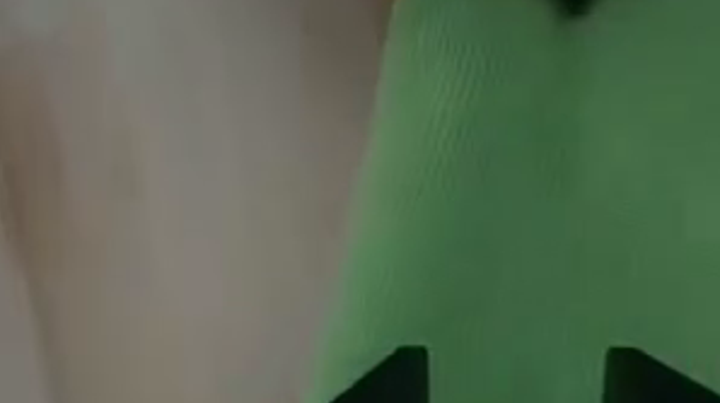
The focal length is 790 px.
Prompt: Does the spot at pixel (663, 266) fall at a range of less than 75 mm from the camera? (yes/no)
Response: No

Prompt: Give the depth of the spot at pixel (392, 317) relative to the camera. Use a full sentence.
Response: From the lens, the spot at pixel (392, 317) is about 201 mm away.

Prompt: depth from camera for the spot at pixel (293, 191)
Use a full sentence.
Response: In this image, the depth of the spot at pixel (293, 191) is roughly 221 mm.

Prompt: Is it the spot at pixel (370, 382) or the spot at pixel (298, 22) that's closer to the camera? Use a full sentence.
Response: The spot at pixel (370, 382) and the spot at pixel (298, 22) differ in depth, and the closer of them is the spot at pixel (370, 382).

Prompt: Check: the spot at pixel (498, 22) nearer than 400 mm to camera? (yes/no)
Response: Yes

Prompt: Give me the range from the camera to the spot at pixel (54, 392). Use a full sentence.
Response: The z-distance from the camera to the spot at pixel (54, 392) is 235 mm.

